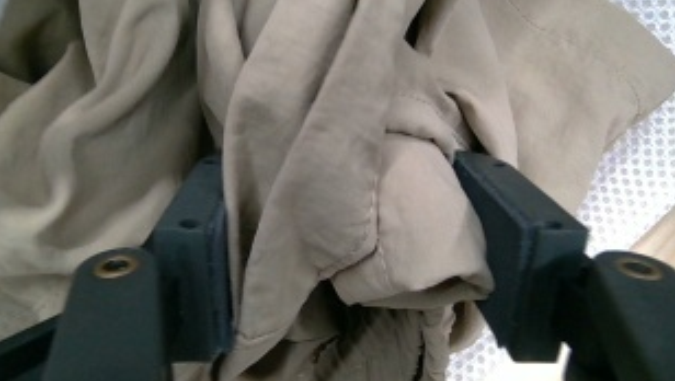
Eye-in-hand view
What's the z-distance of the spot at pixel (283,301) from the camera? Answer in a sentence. The camera is 7.7 cm from the spot at pixel (283,301).
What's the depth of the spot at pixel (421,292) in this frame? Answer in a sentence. Its depth is about 7.6 cm.
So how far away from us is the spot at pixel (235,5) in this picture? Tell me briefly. Estimated at 8.3 cm.
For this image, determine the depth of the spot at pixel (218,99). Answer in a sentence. It's 8.4 cm away.
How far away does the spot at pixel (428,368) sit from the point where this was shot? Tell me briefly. 7.8 cm, roughly.
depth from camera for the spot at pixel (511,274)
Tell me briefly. 7.0 cm or so.
